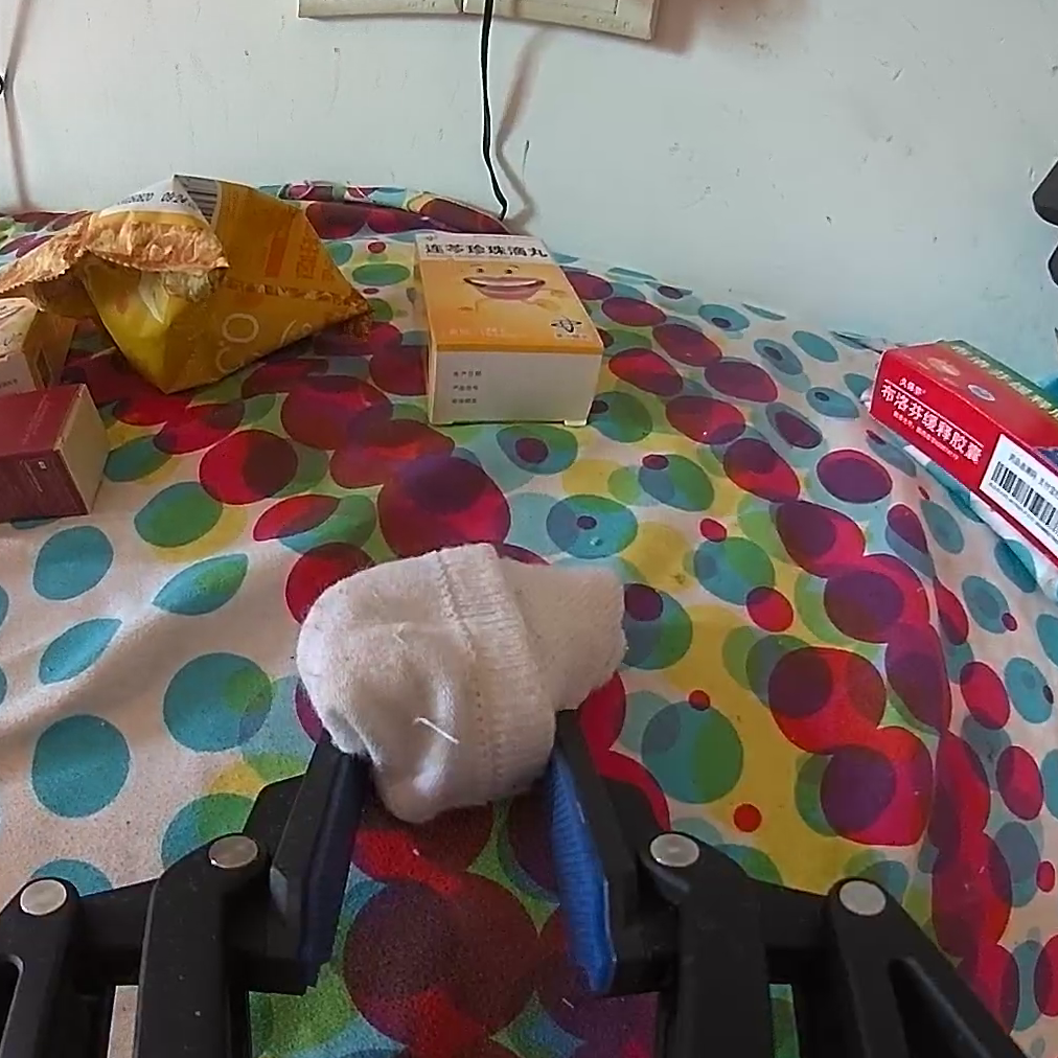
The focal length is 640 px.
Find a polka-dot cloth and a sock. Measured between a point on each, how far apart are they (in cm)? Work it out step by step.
Polka-dot cloth: at (850, 685), depth: about 13.9 cm
Sock: at (438, 666), depth: about 10.5 cm
Difference in the image plane: about 10.4 cm
Depth difference = 13.9 - 10.5 = 3.4 cm
Distance = sqrt(difference in the image plane^2 + depth difference^2) = sqrt(10.4^2 + 3.4^2) = 10.9 cm
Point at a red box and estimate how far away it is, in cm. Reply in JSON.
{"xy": [2, 458], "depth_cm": 14.5}
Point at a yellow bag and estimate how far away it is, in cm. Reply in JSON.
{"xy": [200, 274], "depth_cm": 14.3}
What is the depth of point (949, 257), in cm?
21.4
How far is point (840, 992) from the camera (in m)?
0.05
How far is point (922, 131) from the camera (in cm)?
17.8
